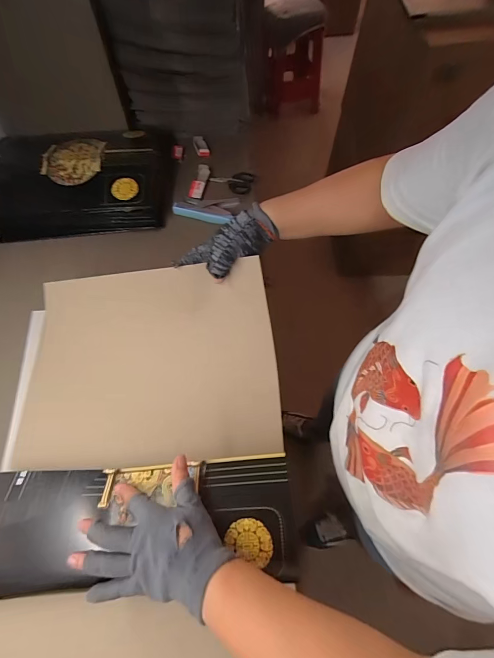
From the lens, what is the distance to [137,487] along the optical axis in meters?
0.430

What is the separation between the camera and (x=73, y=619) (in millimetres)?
456

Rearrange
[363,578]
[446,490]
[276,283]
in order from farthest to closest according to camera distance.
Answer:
[276,283] → [363,578] → [446,490]

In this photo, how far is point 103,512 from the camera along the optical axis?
416mm

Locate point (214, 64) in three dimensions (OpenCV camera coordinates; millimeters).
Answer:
(-74, -594, 702)

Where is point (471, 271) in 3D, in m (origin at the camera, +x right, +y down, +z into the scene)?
(0.151, -0.040, 0.225)

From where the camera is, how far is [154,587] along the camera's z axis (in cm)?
33.9

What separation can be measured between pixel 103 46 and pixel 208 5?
0.250 meters

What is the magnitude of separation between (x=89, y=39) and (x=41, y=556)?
3.062ft

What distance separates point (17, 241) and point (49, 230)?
7.4cm

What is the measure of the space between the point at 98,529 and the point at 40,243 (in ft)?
1.910

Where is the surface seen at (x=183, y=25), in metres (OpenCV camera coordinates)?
(-0.130, -0.622, 0.637)

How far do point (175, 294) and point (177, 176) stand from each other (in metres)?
0.418

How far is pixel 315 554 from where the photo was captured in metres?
1.059

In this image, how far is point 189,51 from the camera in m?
0.700

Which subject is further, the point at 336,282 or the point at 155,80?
the point at 336,282

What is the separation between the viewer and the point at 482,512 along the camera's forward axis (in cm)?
20.6

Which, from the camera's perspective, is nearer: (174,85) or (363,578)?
(174,85)

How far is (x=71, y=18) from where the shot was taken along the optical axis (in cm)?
61.9

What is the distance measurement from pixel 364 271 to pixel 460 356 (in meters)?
1.278

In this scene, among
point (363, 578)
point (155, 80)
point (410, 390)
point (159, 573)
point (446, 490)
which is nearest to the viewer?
point (446, 490)

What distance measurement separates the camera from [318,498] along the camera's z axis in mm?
1151

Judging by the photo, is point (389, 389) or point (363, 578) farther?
point (363, 578)
